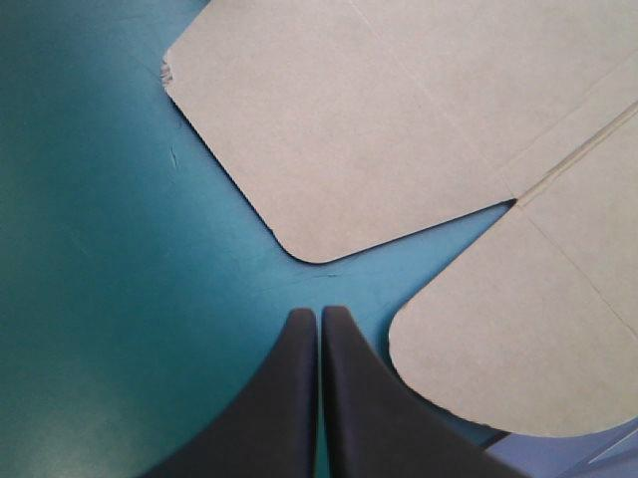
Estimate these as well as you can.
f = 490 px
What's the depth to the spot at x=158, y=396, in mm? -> roughly 192 mm
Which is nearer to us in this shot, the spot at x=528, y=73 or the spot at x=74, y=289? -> the spot at x=74, y=289
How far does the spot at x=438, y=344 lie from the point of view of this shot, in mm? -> roughly 202 mm
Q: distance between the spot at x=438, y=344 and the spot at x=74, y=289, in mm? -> roughly 149 mm
